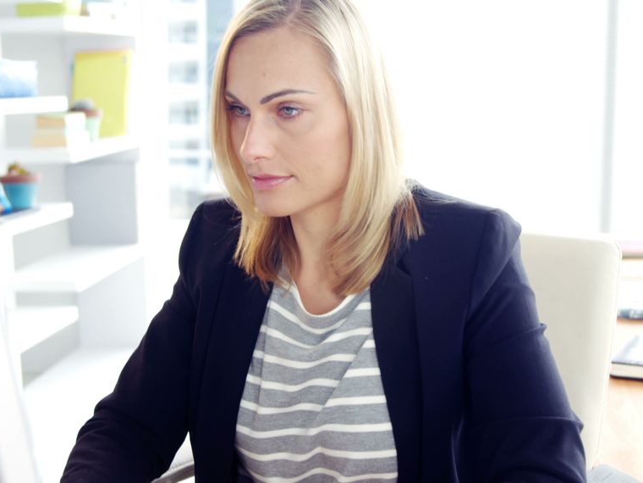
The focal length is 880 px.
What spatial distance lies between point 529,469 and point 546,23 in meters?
3.22

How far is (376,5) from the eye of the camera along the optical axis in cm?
133

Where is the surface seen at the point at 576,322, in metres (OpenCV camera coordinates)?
(0.39, 0.12, 1.34)

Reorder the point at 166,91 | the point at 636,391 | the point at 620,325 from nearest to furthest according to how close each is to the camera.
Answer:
the point at 636,391, the point at 620,325, the point at 166,91

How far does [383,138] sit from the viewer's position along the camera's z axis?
126 centimetres

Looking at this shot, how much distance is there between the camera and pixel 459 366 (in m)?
1.18

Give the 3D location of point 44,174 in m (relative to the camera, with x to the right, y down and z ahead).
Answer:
(-0.83, -0.20, 2.70)

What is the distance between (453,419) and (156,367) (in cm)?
44

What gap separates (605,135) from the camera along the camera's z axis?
156 inches

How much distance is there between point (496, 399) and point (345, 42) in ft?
1.70

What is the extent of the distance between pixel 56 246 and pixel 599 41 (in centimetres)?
254

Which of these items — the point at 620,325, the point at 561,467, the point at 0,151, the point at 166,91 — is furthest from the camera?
the point at 166,91

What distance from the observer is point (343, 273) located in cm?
126

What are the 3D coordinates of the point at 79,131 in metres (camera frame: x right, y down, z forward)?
(-0.64, -0.29, 2.38)

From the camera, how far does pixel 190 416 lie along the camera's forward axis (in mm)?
1311

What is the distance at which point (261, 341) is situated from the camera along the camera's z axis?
1.30 meters

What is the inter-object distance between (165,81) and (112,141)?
53.1 inches

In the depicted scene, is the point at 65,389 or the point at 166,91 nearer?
the point at 65,389

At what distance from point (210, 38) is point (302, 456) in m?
3.29

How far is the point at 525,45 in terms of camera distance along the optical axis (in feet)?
12.9

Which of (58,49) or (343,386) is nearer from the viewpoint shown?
(343,386)

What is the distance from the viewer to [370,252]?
126cm

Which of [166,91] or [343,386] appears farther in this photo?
[166,91]
